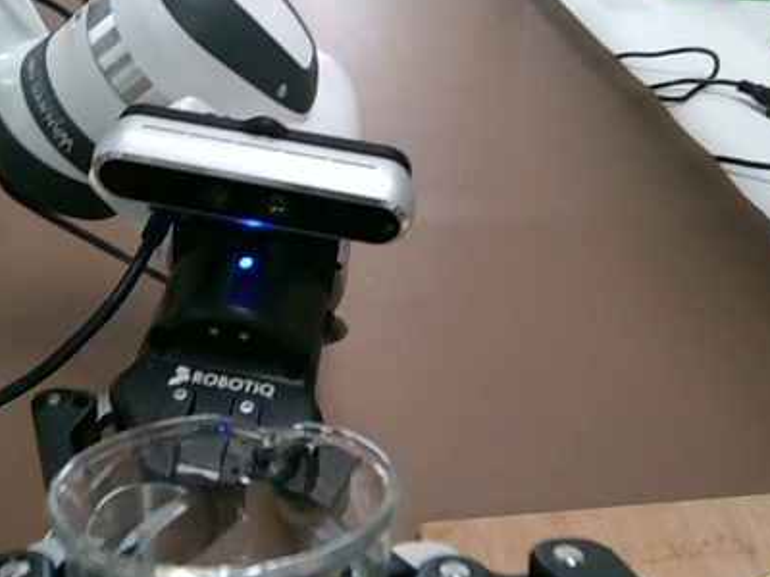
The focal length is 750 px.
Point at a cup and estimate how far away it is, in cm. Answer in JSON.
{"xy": [224, 543], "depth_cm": 14.1}
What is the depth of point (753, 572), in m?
0.325
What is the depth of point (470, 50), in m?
0.902
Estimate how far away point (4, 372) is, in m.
0.462
